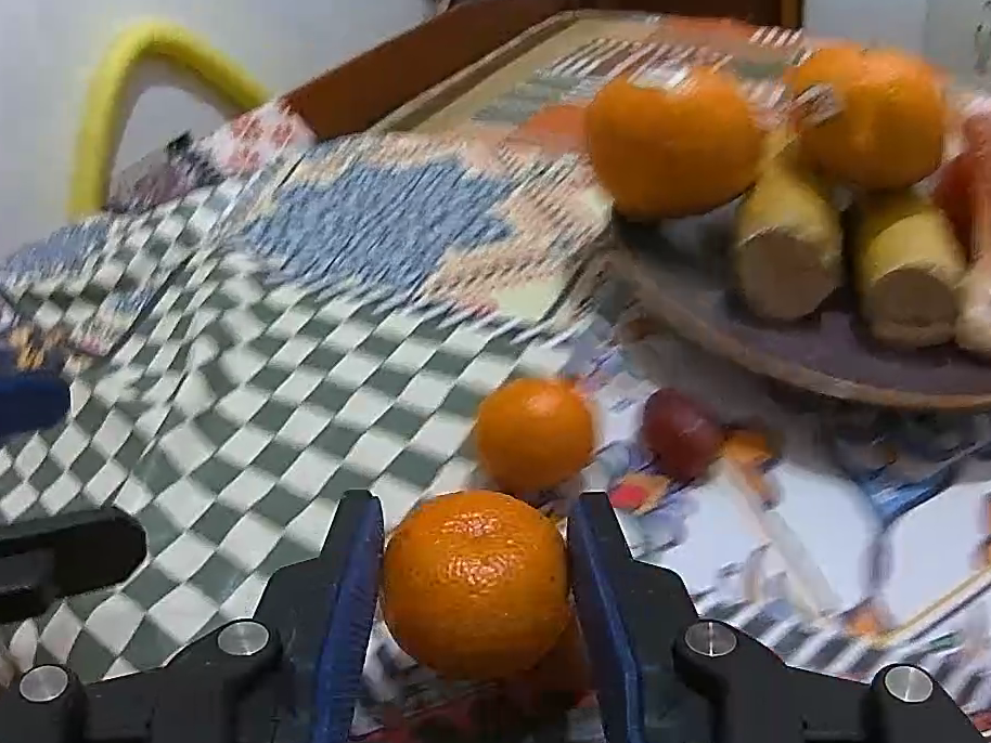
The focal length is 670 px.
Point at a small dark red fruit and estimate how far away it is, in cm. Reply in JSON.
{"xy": [683, 442], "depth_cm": 17.5}
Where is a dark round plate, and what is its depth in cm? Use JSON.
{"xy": [678, 265], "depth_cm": 23.4}
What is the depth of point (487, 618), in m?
0.106
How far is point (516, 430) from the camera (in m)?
0.166
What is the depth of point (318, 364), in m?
0.241
